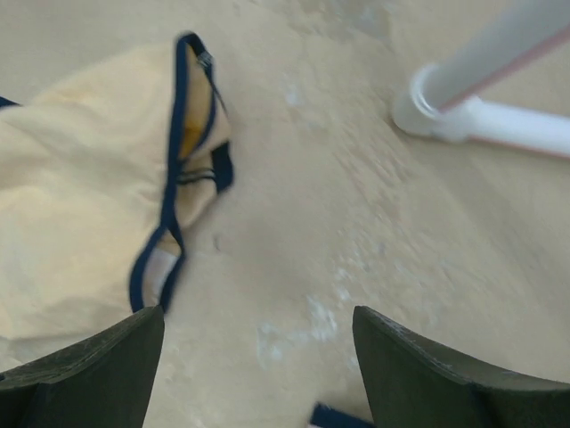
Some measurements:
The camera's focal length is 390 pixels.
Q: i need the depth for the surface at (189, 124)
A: About 8.3 inches.
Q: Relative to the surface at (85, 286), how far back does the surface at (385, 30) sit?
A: About 1.6 inches.
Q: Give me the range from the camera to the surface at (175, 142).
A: About 8.0 inches.
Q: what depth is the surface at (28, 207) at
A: About 9.8 inches.
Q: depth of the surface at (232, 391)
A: About 10.2 inches.
